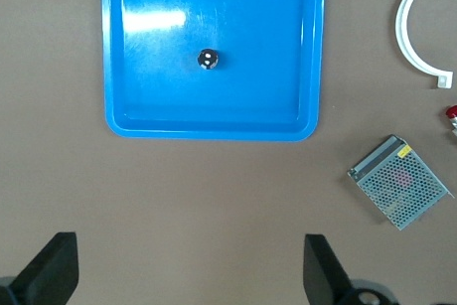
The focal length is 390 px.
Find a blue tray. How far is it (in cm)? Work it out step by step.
Pixel: (291, 115)
Edge pixels: (103, 51), (322, 54)
Size in the image = sqrt((322 - 103)**2 + (54 - 51)**2) = 219 px
Real size ~ 33.8 cm
Depth = focal length * real size / size in the image = 390 * 33.8 / 219 = 60.2 cm
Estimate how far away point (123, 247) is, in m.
0.677
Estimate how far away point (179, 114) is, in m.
0.635
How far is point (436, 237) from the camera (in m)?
0.653
